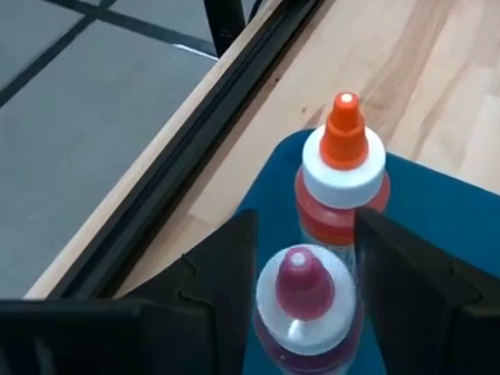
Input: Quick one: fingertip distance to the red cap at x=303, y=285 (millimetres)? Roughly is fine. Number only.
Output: 15
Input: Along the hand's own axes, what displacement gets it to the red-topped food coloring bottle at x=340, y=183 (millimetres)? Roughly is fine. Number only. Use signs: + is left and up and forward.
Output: (-11, 7, 16)
